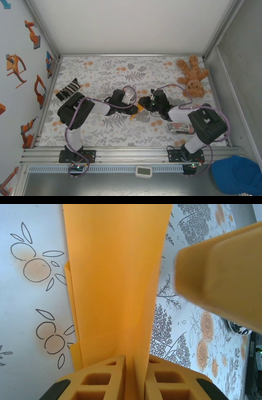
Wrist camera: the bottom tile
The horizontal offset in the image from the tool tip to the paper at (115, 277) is 1.1 cm left.
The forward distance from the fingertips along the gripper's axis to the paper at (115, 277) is 2.9 cm.
